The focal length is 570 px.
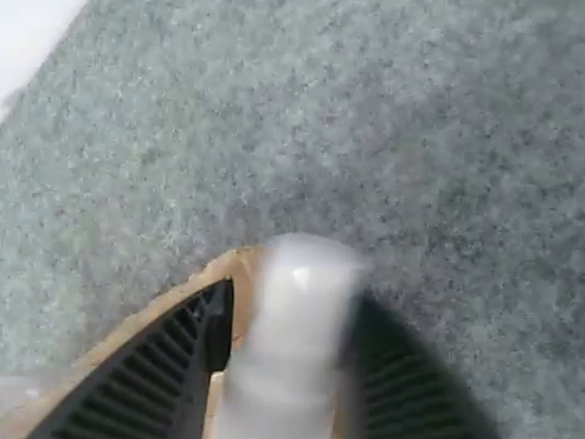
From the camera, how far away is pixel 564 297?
0.15m

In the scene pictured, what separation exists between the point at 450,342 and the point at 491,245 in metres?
0.03

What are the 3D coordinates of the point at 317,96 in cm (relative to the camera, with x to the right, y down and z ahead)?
(0.9, -4.3, 19.7)

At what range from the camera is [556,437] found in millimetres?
145

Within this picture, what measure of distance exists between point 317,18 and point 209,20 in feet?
0.17

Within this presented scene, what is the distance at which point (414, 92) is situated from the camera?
0.580 ft

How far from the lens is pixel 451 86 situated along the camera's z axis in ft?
0.56

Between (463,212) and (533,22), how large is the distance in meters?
0.06

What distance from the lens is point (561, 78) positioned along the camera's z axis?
0.15 m

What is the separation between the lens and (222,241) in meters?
0.21

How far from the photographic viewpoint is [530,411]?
0.15m

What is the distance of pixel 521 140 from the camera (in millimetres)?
157

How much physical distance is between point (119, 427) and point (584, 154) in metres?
0.13

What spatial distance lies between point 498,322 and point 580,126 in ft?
0.18

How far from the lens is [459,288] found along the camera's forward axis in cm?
16.2

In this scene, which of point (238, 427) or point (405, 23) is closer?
point (238, 427)

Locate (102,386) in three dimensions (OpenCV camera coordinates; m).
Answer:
(-0.032, 0.028, 0.095)

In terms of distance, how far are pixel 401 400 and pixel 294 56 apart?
0.465 ft

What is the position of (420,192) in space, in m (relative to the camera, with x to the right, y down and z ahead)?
(0.039, -0.008, 0.172)

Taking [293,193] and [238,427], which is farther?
[293,193]
